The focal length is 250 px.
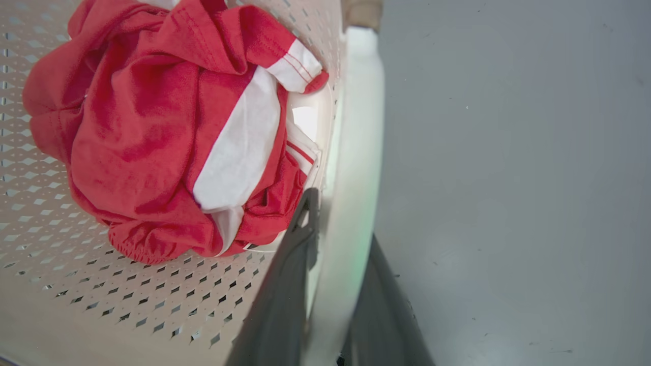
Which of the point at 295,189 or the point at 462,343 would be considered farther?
the point at 462,343

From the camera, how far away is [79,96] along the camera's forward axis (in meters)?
0.189

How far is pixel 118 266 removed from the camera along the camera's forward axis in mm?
191

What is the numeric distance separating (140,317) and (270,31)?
213mm

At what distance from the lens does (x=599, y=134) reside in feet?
1.235

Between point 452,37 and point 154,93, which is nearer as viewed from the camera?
point 154,93

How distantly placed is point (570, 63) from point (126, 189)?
1.940 ft

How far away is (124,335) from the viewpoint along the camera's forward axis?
153 mm

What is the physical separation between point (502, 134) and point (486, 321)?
284 millimetres

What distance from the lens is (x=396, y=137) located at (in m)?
0.426

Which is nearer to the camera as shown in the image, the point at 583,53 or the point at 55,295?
the point at 55,295

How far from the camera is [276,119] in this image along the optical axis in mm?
187

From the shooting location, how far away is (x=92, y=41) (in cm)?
17.7

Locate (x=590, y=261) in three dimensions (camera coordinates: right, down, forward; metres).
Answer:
(0.368, 0.112, 0.326)

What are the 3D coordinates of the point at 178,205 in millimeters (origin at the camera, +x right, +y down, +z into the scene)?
(-101, 18, 174)

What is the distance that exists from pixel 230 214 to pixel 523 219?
0.387m

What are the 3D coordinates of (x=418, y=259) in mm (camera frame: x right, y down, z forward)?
(137, 115, 360)

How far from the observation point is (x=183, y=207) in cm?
17.4

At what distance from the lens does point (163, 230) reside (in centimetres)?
18.2

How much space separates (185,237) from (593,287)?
1.672ft

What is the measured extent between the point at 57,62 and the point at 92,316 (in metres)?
0.185
